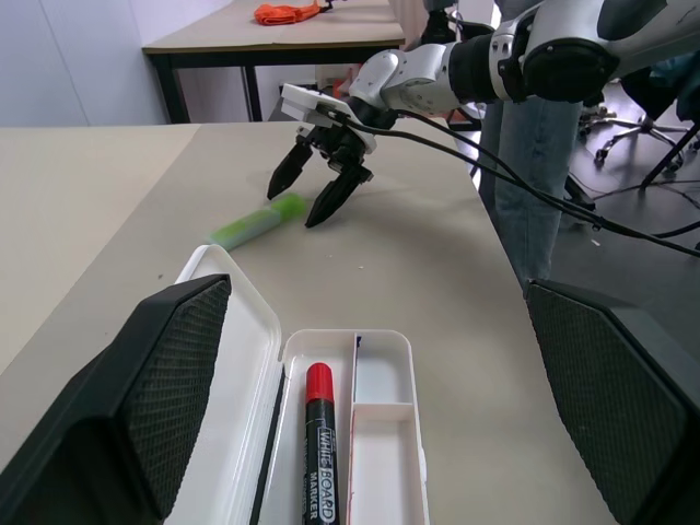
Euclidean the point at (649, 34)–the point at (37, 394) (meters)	0.46
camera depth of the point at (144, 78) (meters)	1.05
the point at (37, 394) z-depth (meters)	0.28
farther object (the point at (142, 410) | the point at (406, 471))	point at (406, 471)
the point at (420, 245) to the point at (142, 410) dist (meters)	0.34
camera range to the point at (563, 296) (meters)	0.09
